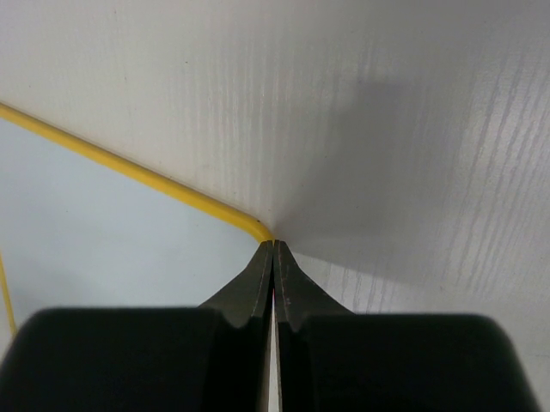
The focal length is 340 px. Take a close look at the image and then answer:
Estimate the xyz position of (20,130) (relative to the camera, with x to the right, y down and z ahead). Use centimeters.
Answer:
(-14.6, -4.6, 19.0)

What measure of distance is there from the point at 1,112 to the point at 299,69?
178 mm

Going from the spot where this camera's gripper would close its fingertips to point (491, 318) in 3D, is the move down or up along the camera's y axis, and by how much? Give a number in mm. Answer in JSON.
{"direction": "down", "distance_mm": 24}

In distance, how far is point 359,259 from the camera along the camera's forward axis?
0.14 m

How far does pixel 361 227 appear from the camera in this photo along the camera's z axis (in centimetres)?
13.5

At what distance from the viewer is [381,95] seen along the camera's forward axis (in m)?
0.11

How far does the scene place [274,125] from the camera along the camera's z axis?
132 millimetres

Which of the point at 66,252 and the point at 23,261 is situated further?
the point at 23,261

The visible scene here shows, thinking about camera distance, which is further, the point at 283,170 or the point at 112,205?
the point at 112,205

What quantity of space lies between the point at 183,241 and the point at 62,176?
0.277ft

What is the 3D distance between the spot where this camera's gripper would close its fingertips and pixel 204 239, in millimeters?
40

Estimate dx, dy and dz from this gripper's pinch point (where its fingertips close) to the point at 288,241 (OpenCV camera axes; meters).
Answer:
(0.007, -0.004, 0.002)

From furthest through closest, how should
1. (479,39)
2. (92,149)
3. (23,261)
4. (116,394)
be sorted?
(23,261) → (92,149) → (479,39) → (116,394)

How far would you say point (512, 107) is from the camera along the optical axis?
0.10 metres

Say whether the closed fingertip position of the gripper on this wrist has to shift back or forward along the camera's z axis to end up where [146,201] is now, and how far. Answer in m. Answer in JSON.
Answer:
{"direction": "forward", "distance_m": 0.025}

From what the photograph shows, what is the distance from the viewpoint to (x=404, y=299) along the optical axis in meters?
0.14

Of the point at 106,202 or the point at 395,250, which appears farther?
the point at 106,202

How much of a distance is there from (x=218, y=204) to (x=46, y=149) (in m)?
0.11

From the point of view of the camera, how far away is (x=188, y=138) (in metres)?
0.15

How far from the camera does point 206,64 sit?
0.13 m

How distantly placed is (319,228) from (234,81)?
69mm

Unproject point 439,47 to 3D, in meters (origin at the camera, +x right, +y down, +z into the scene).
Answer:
(0.050, -0.050, 0.102)

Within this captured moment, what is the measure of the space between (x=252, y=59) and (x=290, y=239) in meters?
0.07

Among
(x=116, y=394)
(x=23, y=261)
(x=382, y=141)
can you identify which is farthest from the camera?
(x=23, y=261)

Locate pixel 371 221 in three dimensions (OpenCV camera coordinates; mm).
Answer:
(38, 4, 133)

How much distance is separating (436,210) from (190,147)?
106mm

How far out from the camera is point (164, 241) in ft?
0.59
